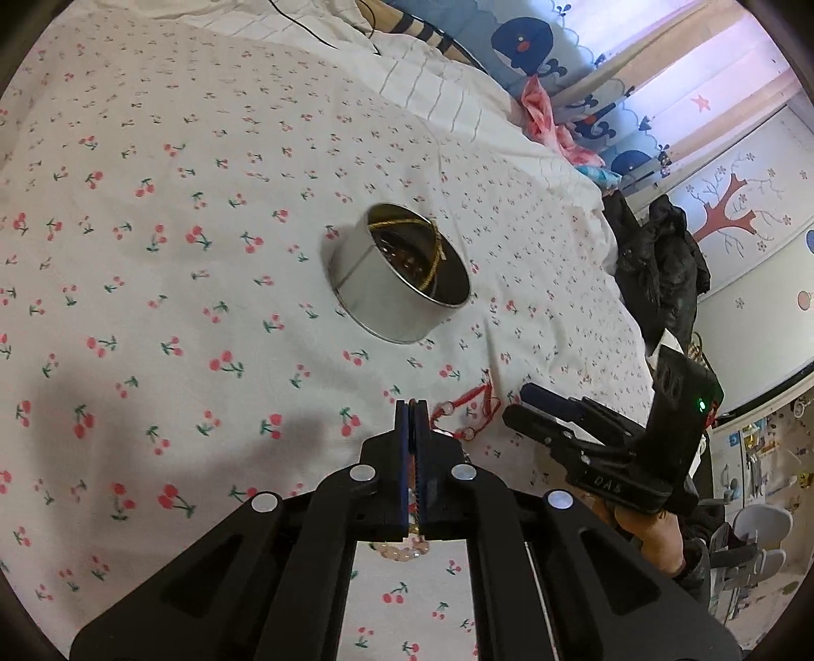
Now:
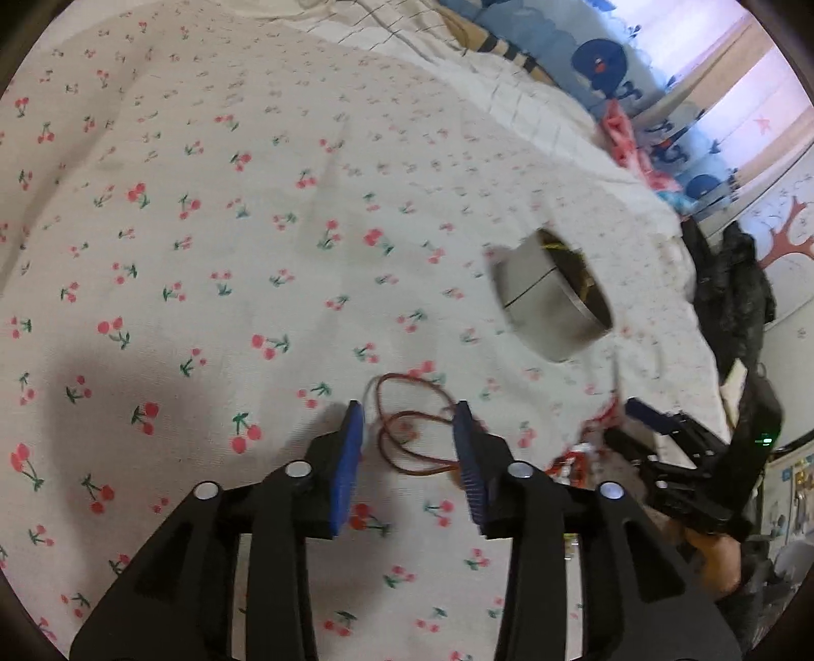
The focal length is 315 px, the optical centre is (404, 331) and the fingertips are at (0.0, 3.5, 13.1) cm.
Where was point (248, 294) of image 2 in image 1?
[83, 302]
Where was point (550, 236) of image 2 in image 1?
[398, 211]
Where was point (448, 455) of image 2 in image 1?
[249, 442]
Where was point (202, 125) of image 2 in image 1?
[74, 146]
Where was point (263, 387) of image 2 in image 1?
[92, 382]
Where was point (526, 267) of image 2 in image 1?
[354, 245]
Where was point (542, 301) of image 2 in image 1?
[371, 280]
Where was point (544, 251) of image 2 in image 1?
[372, 227]
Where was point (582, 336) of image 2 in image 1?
[422, 313]
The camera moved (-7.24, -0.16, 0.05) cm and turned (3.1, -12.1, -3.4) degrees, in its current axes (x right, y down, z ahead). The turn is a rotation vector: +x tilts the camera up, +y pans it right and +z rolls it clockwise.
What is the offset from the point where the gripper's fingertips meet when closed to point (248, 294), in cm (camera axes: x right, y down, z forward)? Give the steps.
In image 1: (83, 302)
Lens distortion: too large to triangulate
Estimated depth ≈ 13.6 cm
Right of the camera ≈ -7.4 cm
Down from the camera ≈ -1.8 cm
From the fingertips = (right, down, depth) - fingertips = (-7.4, -1.8, 13.6) - (0.0, 3.5, 13.1) = (-7.4, -5.3, 0.5) cm
Between the fingers? no
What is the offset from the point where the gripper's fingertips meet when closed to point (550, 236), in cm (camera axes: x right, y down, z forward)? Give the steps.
In image 1: (398, 211)
Lens distortion: too large to triangulate
Estimated depth ≈ 23.7 cm
Right of the camera ≈ 12.3 cm
Down from the camera ≈ -8.1 cm
From the fingertips = (right, down, depth) - fingertips = (12.3, -8.1, 23.7) - (0.0, 3.5, 13.1) = (12.3, -11.6, 10.6) cm
Between the fingers? no
